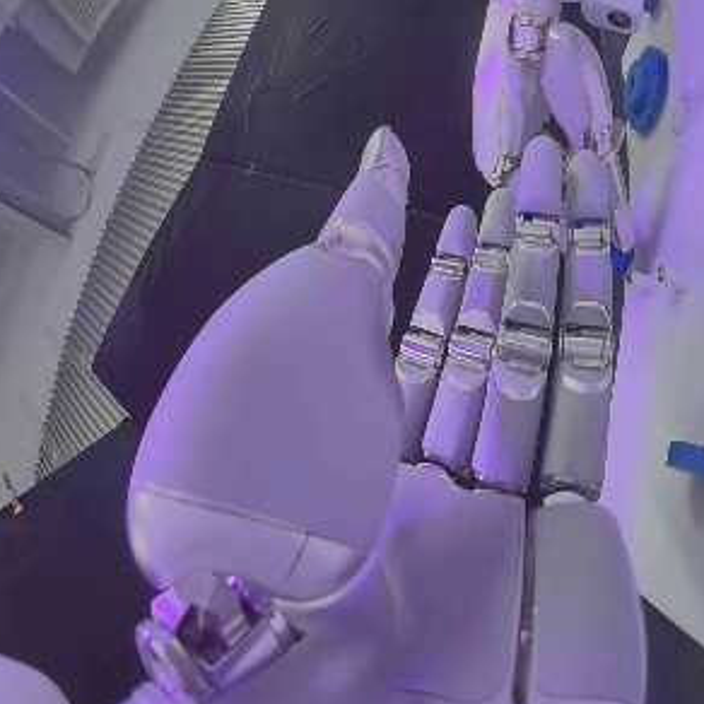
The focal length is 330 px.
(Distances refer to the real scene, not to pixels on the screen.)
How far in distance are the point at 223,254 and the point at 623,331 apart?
1.015m

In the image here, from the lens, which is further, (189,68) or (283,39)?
(189,68)

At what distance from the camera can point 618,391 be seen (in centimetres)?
19.3

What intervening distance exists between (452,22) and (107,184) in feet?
5.582

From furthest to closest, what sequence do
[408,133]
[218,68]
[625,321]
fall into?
[218,68]
[408,133]
[625,321]

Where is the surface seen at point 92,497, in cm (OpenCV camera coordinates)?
(-63.0, 32.0, 65.2)

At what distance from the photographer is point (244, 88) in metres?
1.089

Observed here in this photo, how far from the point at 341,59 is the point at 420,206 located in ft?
1.863

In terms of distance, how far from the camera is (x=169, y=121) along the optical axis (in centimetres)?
125.3

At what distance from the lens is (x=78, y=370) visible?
1.224 metres

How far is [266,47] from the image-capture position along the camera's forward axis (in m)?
1.078

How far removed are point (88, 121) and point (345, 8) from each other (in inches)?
63.00

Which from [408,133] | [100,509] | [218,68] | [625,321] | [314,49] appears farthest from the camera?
[218,68]

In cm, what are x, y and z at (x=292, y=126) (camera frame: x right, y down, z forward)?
(-20.2, -59.7, 97.0)

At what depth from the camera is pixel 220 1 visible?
130.7 centimetres

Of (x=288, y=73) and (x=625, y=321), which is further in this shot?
(x=288, y=73)

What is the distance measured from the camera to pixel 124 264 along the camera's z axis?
1.207 m

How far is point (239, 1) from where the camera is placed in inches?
48.74

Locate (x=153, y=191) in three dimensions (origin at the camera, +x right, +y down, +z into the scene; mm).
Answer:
(-887, -531, 1210)

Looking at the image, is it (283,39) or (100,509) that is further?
(283,39)

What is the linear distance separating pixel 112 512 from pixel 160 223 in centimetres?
92.4

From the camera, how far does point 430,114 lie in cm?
79.2

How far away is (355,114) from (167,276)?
0.764 m
